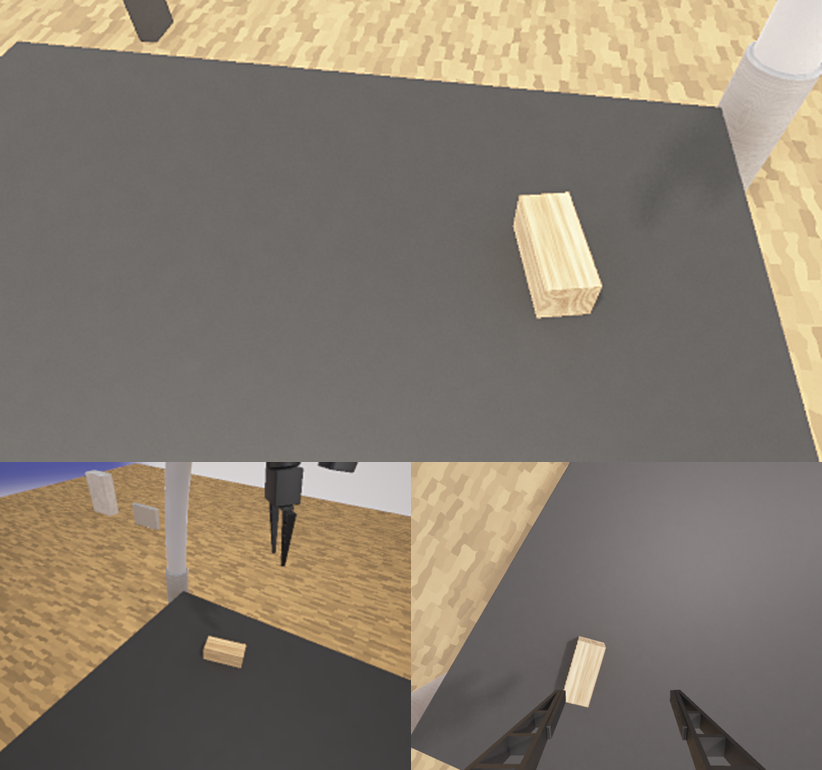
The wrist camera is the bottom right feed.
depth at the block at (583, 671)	431 millimetres.
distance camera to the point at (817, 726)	540 millimetres.
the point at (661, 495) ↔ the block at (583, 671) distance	335 millimetres.
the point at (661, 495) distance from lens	464 millimetres.
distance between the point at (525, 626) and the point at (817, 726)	617 millimetres.
